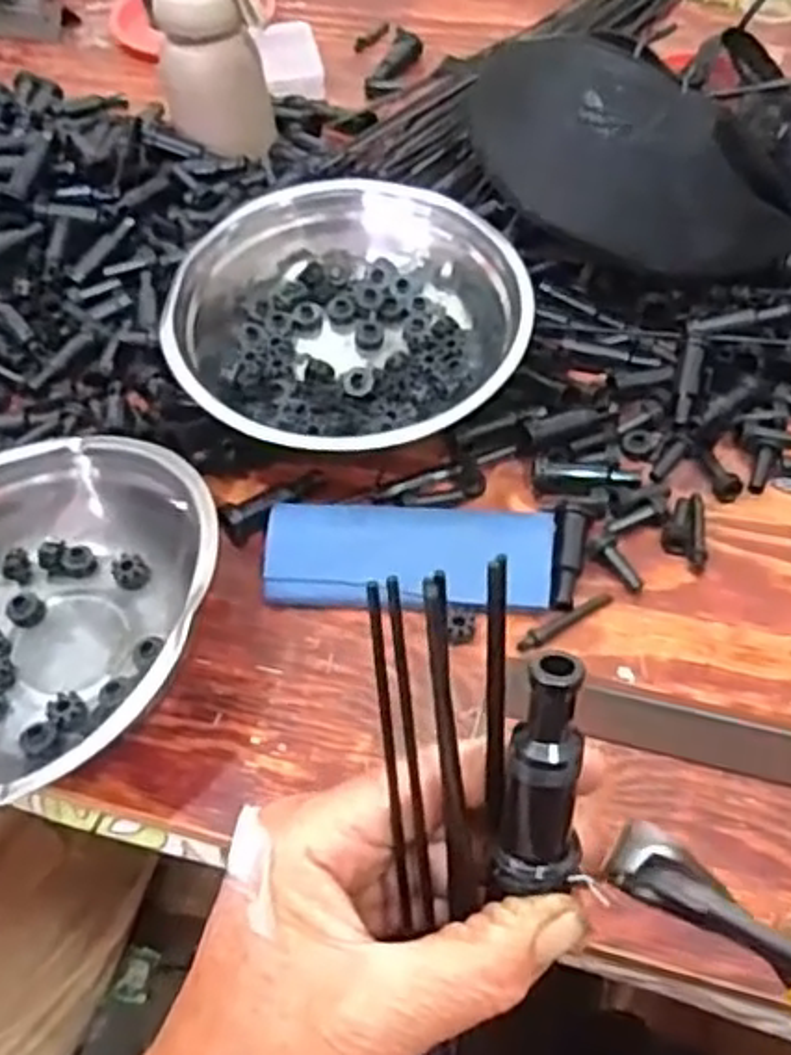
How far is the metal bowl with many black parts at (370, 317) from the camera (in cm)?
65.1
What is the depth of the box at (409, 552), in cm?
58.9
